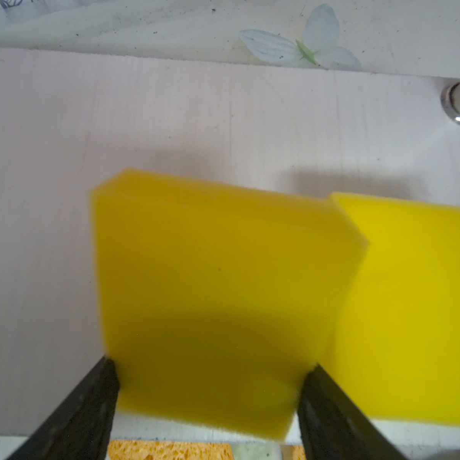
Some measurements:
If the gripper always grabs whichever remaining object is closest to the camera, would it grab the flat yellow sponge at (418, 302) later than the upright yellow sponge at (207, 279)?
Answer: Yes
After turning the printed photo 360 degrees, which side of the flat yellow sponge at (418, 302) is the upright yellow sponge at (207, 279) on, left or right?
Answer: Left
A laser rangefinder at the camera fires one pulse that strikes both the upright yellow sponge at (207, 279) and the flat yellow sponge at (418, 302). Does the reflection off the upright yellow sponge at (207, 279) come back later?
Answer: No
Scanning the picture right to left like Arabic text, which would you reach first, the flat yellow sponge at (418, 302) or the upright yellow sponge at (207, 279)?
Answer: The flat yellow sponge
